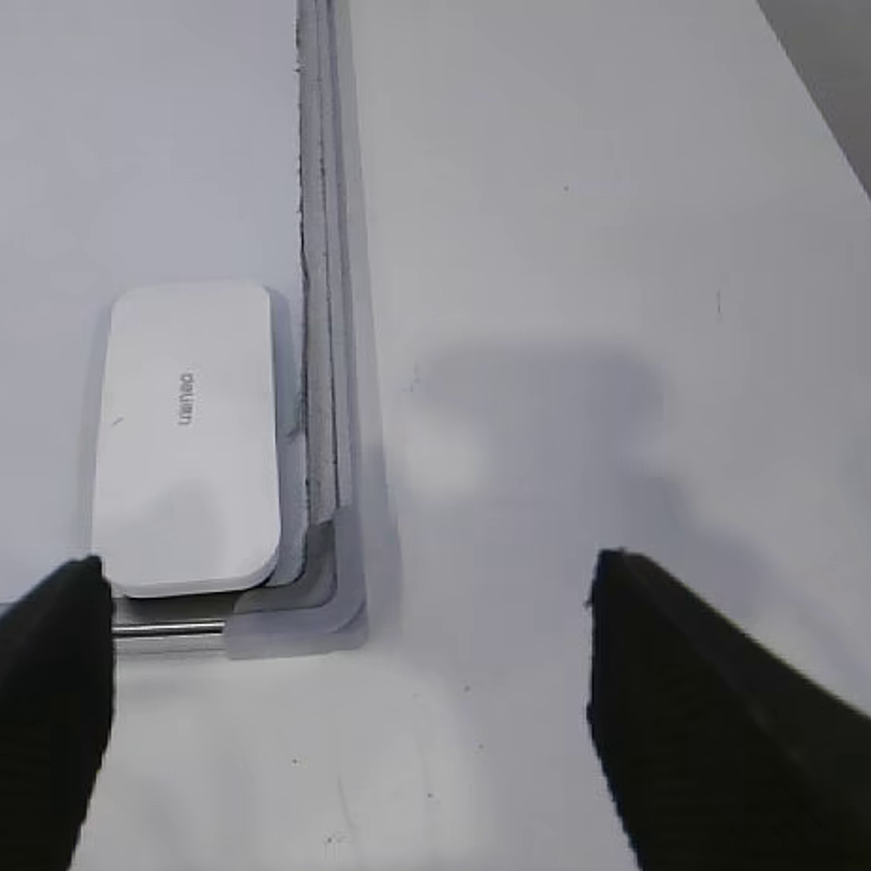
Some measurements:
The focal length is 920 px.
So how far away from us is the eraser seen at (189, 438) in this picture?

Approximately 32.7 centimetres.

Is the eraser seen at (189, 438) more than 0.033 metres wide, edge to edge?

Yes.

